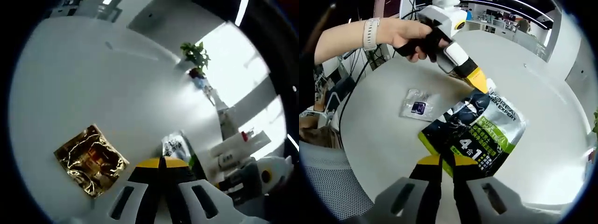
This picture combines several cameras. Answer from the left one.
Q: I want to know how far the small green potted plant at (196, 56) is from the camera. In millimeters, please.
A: It's 795 mm away.
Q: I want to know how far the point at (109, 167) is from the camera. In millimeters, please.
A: It's 82 mm away.
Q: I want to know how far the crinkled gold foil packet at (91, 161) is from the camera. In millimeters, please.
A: It's 73 mm away.
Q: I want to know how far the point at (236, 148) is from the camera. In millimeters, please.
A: It's 183 mm away.
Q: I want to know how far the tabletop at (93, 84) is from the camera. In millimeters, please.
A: It's 127 mm away.
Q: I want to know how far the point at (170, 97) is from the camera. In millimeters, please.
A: It's 282 mm away.
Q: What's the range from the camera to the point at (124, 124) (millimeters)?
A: Estimated at 132 mm.
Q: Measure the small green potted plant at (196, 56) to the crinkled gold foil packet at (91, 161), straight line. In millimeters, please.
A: Looks like 1041 mm.
